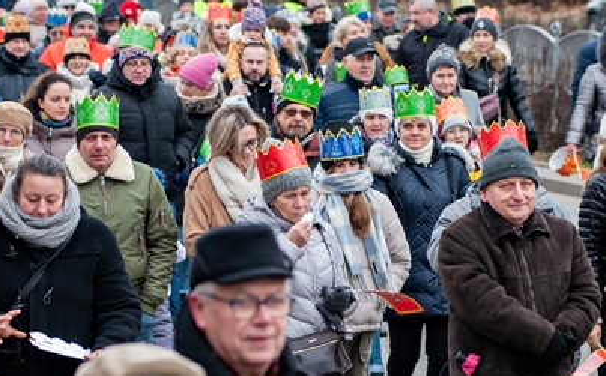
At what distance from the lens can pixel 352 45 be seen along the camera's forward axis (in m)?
24.3

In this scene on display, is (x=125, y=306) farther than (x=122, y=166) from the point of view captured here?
No

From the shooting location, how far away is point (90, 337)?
42.5 feet

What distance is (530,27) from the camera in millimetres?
49096

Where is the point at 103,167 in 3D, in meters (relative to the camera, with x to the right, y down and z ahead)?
(-0.93, -0.09, 16.37)

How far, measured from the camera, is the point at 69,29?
112ft

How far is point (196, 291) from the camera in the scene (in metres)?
7.91

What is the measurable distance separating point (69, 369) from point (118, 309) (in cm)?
28

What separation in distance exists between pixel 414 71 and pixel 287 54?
1.20 meters

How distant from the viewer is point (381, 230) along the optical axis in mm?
16851

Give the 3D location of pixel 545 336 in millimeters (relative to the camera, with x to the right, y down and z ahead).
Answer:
(916, 560, 13265)

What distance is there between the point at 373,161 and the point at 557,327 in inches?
202

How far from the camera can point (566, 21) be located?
7003cm

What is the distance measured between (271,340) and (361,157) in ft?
31.4

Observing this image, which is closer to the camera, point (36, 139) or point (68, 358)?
point (68, 358)

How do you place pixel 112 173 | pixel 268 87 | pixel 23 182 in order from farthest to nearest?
pixel 268 87 → pixel 112 173 → pixel 23 182

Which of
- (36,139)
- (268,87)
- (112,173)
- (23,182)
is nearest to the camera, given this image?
(23,182)

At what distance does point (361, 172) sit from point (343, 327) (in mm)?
1929

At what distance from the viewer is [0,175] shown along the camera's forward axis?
16.7 m

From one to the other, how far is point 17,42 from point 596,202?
1197cm

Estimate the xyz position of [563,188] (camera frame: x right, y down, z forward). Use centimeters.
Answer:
(289, 1, 3893)

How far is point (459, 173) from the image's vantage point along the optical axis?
19.0 meters

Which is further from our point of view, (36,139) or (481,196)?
(36,139)
